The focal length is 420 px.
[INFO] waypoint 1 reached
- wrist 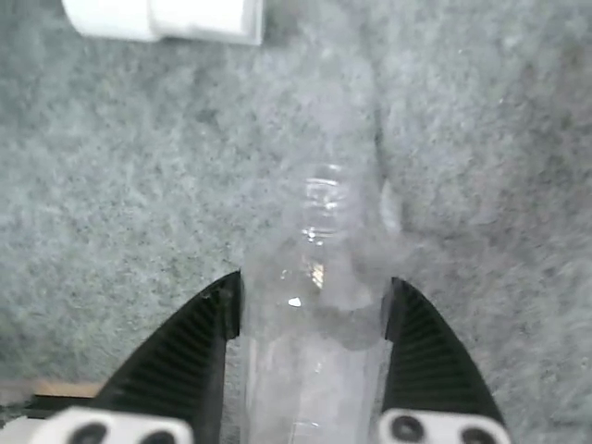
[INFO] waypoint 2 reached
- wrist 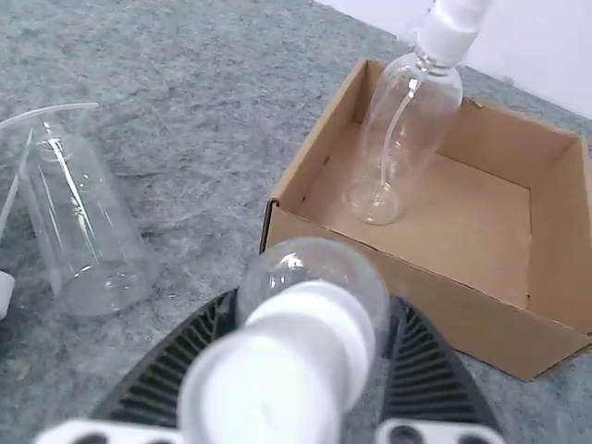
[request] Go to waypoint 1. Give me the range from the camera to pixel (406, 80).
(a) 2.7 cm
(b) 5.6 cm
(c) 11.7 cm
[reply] (c)
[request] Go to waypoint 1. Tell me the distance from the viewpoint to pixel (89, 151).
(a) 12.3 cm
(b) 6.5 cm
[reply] (a)
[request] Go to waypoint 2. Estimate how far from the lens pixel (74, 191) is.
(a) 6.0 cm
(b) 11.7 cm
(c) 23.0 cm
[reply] (c)
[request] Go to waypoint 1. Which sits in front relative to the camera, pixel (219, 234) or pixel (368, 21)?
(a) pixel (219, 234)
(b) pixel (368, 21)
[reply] (b)
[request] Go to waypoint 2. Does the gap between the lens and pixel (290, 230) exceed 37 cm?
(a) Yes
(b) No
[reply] (b)
